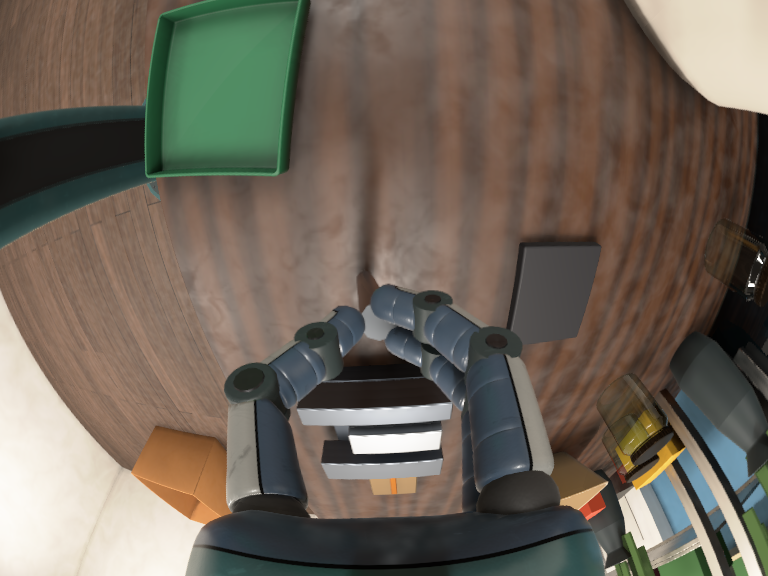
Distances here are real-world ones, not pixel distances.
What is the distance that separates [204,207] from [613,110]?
41.6cm

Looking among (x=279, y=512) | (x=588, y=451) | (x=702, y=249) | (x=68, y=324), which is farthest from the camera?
(x=68, y=324)

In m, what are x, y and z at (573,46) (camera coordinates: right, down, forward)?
(0.176, -0.224, 0.166)

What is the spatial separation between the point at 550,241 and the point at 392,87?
8.13 inches

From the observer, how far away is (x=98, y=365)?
1474mm

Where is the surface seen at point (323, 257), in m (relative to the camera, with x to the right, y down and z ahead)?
(-0.056, -0.028, 0.266)

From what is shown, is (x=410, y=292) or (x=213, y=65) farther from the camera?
(x=213, y=65)

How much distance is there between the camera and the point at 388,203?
0.800ft

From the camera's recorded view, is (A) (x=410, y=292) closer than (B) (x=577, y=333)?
Yes

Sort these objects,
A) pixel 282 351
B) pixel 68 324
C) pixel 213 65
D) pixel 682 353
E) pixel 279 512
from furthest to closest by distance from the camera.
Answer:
1. pixel 68 324
2. pixel 682 353
3. pixel 213 65
4. pixel 282 351
5. pixel 279 512

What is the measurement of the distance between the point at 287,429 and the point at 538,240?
0.901 feet

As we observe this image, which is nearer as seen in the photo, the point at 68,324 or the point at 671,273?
the point at 671,273

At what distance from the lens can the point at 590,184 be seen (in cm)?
23.1

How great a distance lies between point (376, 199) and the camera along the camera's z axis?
242 mm

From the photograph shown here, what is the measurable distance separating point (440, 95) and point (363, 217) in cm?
12.4

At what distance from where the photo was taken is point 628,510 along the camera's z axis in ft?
3.792

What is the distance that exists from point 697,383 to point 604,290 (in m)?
0.333

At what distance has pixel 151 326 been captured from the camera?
1.281m

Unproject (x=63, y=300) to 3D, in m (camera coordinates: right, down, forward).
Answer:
(-2.297, 0.090, 1.195)

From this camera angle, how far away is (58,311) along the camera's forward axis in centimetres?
124.0

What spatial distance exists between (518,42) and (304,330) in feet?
0.910

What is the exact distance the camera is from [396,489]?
477 millimetres

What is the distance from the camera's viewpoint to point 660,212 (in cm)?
23.9
